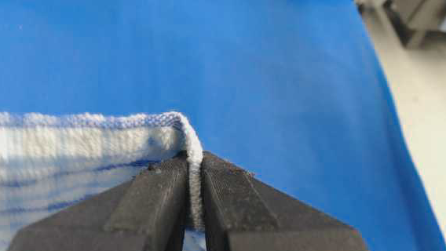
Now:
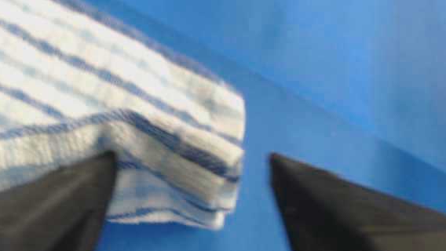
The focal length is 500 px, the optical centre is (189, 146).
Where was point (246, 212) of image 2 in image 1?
out of view
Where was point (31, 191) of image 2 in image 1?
on the gripper
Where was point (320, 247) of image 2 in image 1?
on the gripper
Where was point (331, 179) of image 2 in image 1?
on the gripper
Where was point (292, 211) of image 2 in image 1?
on the gripper
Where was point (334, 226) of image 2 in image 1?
on the gripper
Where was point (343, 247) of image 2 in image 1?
on the gripper
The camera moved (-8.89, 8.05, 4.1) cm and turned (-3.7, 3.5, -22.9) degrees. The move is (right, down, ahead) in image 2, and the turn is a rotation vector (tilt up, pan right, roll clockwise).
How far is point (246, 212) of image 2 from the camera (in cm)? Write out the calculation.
Match in image 1: out of view, so can't triangulate
Estimated depth ≈ 23.3 cm
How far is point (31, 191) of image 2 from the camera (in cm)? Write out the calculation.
Match in image 1: it moves with the camera, so can't triangulate
Estimated depth ≈ 11.9 cm
